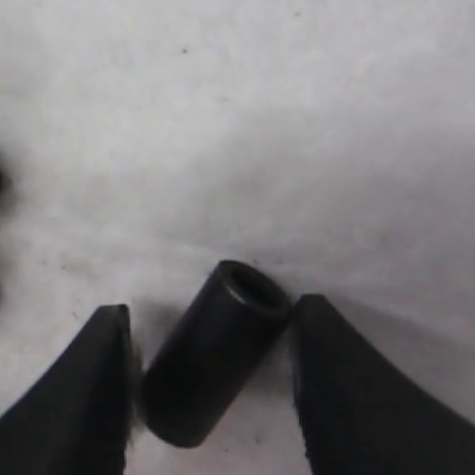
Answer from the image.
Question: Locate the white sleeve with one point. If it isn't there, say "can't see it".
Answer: can't see it

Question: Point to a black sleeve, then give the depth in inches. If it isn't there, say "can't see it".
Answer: (x=209, y=355), 4.2 in

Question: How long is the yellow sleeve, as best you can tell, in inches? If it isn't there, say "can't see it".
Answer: can't see it

